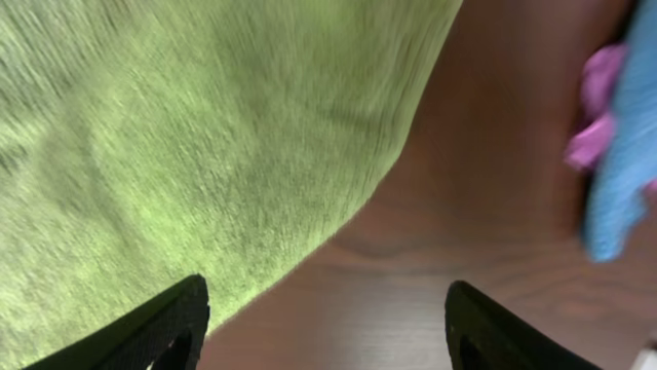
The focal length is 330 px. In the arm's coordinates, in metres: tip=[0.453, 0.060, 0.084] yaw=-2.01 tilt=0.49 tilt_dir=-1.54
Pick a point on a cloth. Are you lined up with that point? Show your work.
Cloth: pixel (206, 116)
Going straight down, the gripper lands at: (250, 213)
Error right in the picture ≈ -0.019 m
Error up in the picture ≈ 0.051 m
Picture right, in the arm's axes = (cos(yaw), sin(yaw)) = (cos(-2.01), sin(-2.01)) = (-0.425, -0.905)
Picture up, in the arm's axes = (-sin(yaw), cos(yaw)) = (0.905, -0.425)
Move = error right * picture right + error up * picture up = -0.019 * (-0.425, -0.905) + 0.051 * (0.905, -0.425) = (0.054, -0.004) m
New position = tip + move = (0.453, 0.060) + (0.054, -0.004) = (0.507, 0.056) m
Length of the move = sqrt(0.054^2 + (-0.004)^2) = 0.054 m
Lined up (within 0.02 m)? 0.054 >= 0.02, so no
